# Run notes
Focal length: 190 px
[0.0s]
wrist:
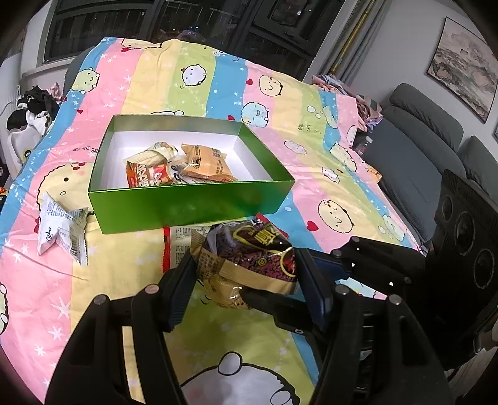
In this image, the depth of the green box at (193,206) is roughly 21.8 centimetres.
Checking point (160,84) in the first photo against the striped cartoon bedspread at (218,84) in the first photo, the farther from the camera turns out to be the striped cartoon bedspread at (218,84) in the first photo.
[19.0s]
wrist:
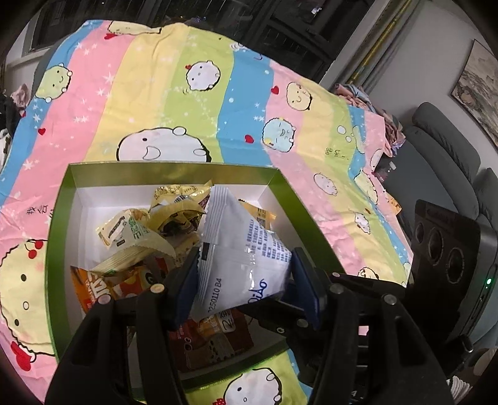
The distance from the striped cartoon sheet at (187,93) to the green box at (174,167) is 23.2 centimetres.
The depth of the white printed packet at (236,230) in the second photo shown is 10.1 centimetres.
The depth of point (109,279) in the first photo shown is 15.4 centimetres.
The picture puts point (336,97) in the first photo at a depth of 74.7 centimetres.
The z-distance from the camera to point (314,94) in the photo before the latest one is 68.8 centimetres.
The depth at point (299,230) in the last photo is 24.0 centimetres.
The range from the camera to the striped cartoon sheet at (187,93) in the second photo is 32.6 centimetres.
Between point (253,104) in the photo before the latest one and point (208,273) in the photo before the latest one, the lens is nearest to point (208,273) in the photo before the latest one.
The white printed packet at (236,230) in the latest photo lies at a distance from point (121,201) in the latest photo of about 16.7 centimetres.
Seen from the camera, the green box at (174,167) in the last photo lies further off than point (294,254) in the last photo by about 8.6 centimetres.
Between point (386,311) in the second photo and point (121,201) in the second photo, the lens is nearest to point (386,311) in the second photo.
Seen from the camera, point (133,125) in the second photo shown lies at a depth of 28.6 centimetres.
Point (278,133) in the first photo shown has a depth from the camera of 60.9 centimetres.
